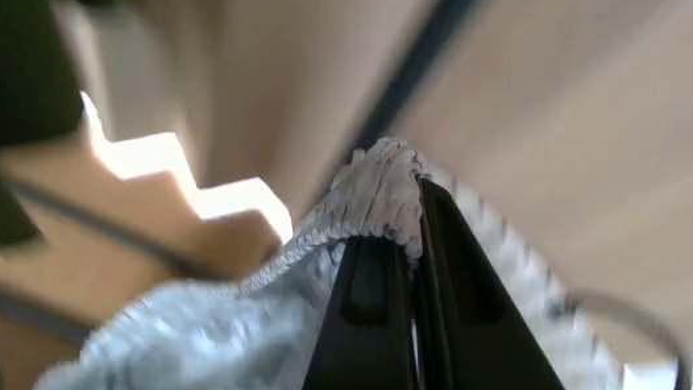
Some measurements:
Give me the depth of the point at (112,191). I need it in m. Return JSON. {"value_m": 0.710}
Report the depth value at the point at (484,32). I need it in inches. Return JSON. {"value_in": 18.6}
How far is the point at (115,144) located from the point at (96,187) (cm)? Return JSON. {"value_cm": 8.4}
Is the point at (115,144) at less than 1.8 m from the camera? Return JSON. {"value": true}
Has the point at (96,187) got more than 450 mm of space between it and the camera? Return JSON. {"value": true}
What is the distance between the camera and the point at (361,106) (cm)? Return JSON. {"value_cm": 60.6}
